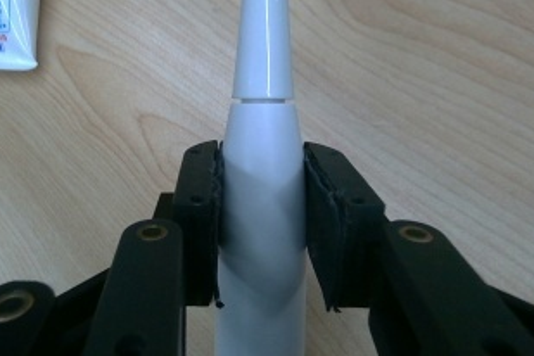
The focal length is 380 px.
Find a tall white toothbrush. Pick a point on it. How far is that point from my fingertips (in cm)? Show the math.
Where the fingertips would meet: pixel (257, 170), depth ~ 11.2 cm
Tall white toothbrush: pixel (260, 329), depth ~ 9.2 cm
Ahead = object depth - fingertip depth = 9.2 - 11.2 = -2.0 cm
Right of the fingertips ~ -0.1 cm
Down from the fingertips ~ 3.8 cm
Straight-line distance = sqrt(ahead**2 + right**2 + down**2) = sqrt((-2.0)**2 + (-0.1)**2 + 3.8**2) = 4.3 cm
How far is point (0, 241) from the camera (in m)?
0.16
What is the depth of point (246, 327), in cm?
9.3
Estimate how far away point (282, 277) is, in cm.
9.1
